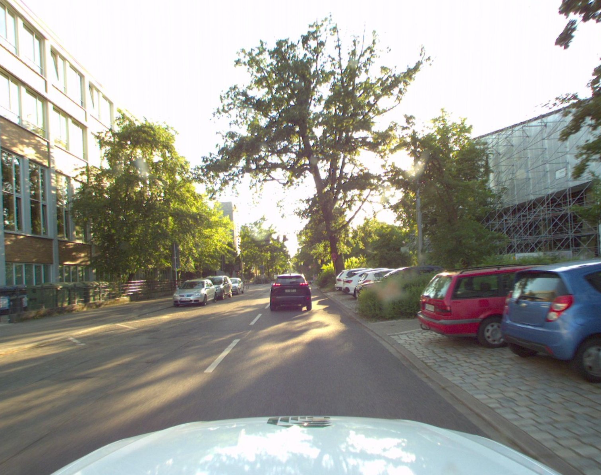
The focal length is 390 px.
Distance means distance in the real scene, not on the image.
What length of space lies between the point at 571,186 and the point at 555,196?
13.2ft

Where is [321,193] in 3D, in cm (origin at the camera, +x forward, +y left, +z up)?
(3031, -160, 327)

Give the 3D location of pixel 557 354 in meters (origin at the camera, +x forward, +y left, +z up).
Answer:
(4.99, -3.36, -1.53)

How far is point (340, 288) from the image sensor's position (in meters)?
25.1

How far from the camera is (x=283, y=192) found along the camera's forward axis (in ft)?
106

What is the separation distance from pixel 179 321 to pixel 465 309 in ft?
33.2

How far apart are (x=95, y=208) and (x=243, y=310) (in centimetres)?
1216

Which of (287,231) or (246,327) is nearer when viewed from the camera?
(246,327)

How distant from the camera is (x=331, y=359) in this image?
6.70 meters

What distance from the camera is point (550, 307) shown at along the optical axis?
5188 mm

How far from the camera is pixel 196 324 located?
12423 millimetres

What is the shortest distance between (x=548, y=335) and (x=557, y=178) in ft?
104

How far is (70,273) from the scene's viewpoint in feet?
85.3

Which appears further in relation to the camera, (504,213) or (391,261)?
(504,213)

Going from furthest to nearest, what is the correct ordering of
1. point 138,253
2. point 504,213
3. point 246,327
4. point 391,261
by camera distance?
point 504,213
point 391,261
point 138,253
point 246,327

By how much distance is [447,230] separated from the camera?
19.1 metres

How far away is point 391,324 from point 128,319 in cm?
1079

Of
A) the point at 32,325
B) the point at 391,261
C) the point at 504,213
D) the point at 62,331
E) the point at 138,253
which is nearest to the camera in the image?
the point at 62,331

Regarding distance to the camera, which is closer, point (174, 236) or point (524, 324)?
point (524, 324)

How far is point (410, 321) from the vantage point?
36.1ft

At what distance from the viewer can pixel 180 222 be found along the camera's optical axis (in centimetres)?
2420

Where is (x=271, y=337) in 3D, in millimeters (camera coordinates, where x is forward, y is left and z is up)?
(9161, 706, -2410)

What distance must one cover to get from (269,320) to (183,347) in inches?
181
